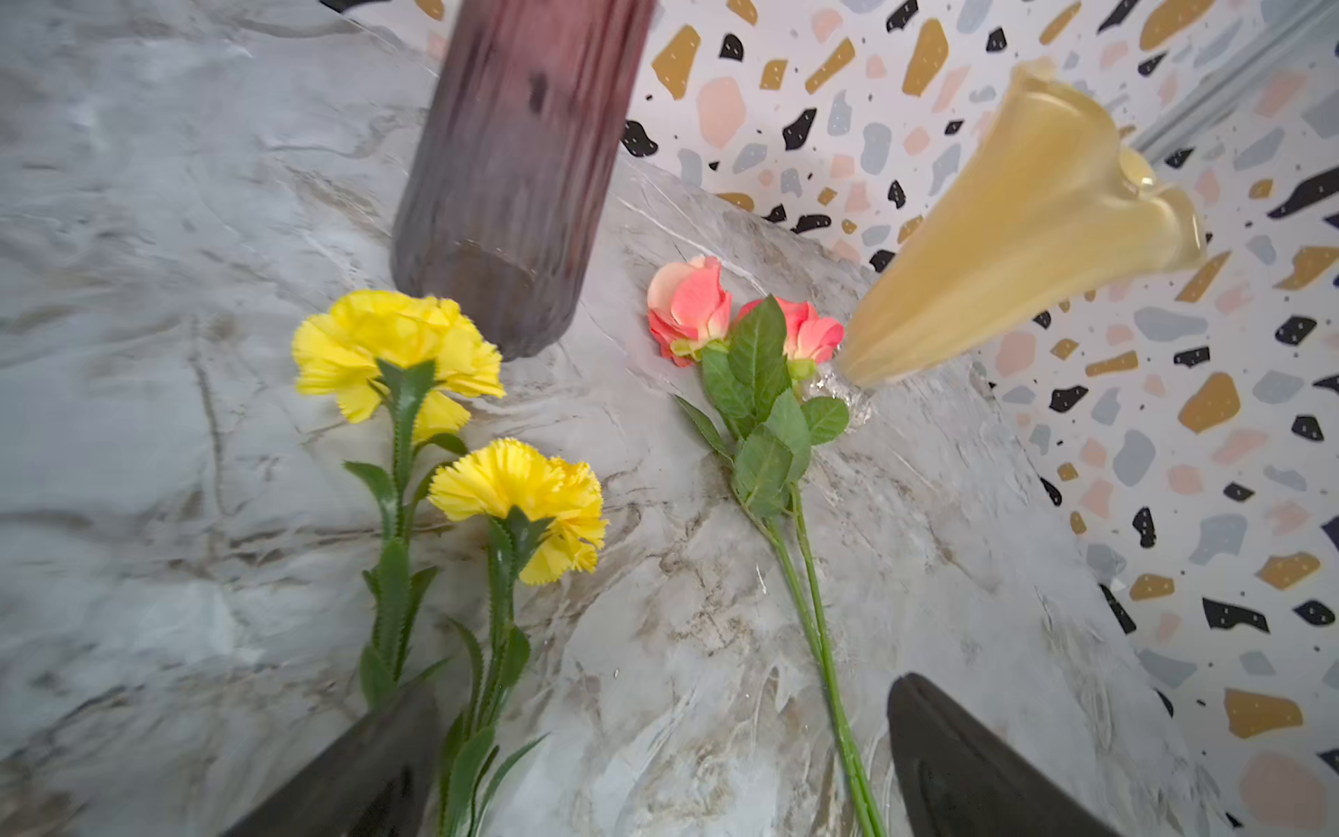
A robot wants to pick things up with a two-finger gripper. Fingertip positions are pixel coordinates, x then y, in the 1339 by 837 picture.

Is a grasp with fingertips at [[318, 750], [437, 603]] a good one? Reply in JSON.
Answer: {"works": false, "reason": "slips"}

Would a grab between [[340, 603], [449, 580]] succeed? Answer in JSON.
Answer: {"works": true}

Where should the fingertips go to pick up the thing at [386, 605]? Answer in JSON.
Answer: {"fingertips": [[324, 643], [455, 620]]}

